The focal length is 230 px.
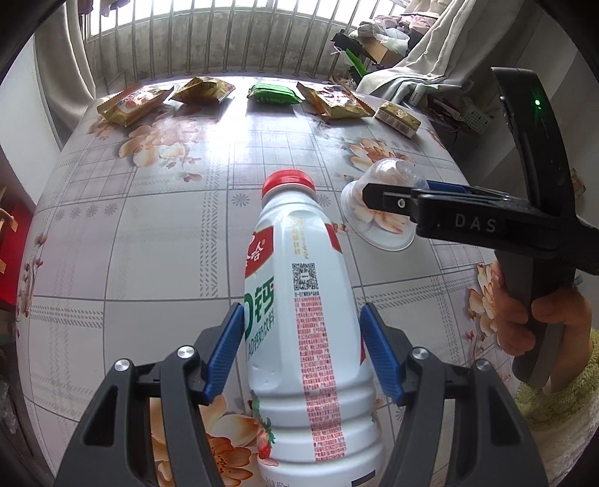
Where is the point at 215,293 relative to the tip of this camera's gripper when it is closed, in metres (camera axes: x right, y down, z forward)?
(-0.058, -0.007, 0.017)

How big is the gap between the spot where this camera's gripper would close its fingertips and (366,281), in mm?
74

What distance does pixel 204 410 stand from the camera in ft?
0.359

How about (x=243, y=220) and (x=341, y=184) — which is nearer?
(x=243, y=220)

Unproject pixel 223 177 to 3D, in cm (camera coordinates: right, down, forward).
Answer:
(-7.1, -6.9, 19.7)

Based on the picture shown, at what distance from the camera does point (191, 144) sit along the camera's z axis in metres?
0.210

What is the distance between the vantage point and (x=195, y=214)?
0.173 m

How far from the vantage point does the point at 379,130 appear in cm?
31.6

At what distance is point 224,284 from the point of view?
15.3 cm

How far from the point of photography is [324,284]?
0.103 metres

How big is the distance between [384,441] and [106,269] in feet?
0.811

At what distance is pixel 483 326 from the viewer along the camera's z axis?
187 mm

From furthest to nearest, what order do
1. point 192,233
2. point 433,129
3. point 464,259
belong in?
1. point 433,129
2. point 464,259
3. point 192,233

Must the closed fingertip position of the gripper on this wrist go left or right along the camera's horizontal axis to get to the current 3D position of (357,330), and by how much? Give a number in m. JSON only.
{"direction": "right", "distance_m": 0.026}

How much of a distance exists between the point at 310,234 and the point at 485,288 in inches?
9.69

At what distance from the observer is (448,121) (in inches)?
28.25

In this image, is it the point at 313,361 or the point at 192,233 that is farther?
the point at 192,233

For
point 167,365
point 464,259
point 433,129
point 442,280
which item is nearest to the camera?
point 167,365

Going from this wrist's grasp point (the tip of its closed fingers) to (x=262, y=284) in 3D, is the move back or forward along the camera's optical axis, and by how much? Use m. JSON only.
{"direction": "back", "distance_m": 0.020}

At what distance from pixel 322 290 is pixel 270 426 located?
6.5cm

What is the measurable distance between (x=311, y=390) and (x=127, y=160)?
0.265m

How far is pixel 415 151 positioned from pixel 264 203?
11.61 inches

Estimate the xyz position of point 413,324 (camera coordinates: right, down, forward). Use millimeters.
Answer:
(95, 61, 170)

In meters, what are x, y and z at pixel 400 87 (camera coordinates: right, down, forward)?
(0.380, -0.625, 0.645)

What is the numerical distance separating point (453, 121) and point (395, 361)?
1.098m

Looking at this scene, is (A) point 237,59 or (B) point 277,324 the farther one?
(A) point 237,59

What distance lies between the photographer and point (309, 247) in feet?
0.375
